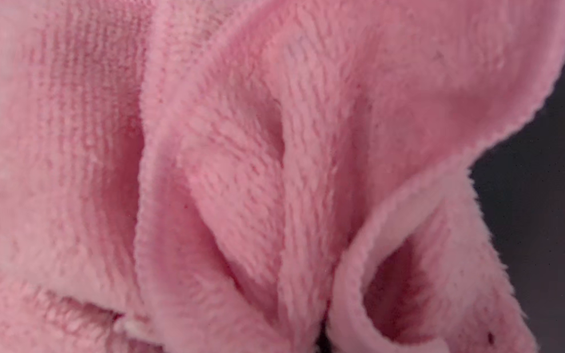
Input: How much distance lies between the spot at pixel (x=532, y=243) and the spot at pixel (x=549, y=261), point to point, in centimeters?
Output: 0.6
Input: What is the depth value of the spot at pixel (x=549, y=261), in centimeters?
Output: 10.6
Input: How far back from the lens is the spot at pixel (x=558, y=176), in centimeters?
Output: 10.6
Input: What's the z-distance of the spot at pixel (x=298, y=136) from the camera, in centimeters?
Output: 8.2
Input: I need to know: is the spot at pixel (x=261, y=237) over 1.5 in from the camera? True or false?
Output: True.
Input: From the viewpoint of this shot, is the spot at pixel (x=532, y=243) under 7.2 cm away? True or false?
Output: False.
